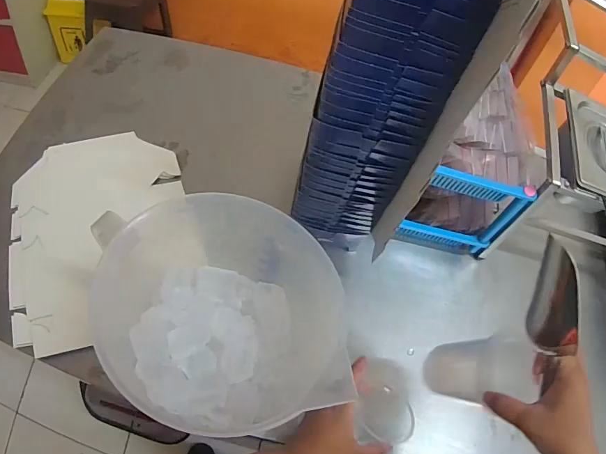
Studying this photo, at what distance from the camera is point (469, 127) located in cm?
60.2

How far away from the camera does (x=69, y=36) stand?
164.3cm

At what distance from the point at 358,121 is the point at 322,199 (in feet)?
0.51

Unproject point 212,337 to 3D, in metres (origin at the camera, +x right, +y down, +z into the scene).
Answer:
(-0.089, 0.110, 0.407)

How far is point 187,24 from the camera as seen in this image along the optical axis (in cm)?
172.1

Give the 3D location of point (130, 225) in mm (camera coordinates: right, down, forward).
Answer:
(-144, 0, 340)

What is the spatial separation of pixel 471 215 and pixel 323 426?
0.42 meters

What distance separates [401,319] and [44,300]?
0.53m

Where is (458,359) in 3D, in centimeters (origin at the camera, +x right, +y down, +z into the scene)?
(14.9, 13.0, 38.2)

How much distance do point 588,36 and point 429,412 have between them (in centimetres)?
152.9

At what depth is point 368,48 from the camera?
341 mm

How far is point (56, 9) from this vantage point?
1.46 meters

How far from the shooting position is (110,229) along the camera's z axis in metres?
0.35

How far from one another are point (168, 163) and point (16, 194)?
0.28 m

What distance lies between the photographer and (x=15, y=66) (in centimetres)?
151.5

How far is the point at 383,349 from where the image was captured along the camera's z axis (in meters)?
0.59

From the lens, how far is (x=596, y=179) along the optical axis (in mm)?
501
